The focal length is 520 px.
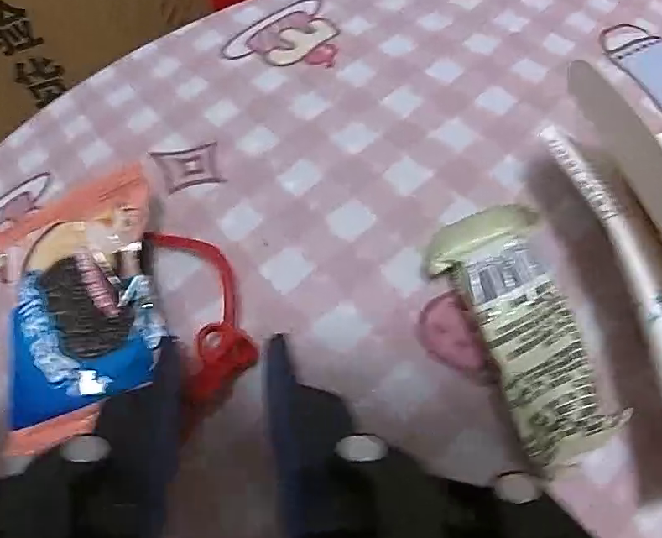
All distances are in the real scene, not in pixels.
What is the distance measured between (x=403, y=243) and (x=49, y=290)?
3.95 inches

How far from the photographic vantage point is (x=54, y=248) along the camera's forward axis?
136 millimetres

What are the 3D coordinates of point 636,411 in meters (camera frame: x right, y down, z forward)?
(0.079, 0.037, 0.112)

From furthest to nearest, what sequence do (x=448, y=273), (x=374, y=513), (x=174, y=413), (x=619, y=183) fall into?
(x=448, y=273)
(x=619, y=183)
(x=174, y=413)
(x=374, y=513)

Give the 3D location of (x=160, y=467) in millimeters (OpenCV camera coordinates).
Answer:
(-27, 34, 79)

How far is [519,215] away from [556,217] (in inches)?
0.65

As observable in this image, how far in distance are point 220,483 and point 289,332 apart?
0.043 metres

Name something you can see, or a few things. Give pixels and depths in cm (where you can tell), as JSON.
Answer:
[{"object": "beige card", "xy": [640, 166], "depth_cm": 10.1}, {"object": "pale green wrapper", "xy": [523, 342], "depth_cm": 11.9}, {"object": "red cord", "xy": [221, 351]}]

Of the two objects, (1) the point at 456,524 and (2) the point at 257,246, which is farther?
(2) the point at 257,246

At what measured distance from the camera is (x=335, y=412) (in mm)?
96

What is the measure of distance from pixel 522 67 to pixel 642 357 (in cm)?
11.6

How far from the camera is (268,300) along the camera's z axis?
0.143m

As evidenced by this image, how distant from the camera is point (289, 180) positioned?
0.164m

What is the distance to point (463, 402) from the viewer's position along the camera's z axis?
12.2cm

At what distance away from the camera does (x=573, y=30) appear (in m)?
0.188

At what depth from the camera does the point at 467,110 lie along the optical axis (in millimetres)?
171

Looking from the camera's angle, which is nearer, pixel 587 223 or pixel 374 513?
pixel 374 513

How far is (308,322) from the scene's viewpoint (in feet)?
0.452
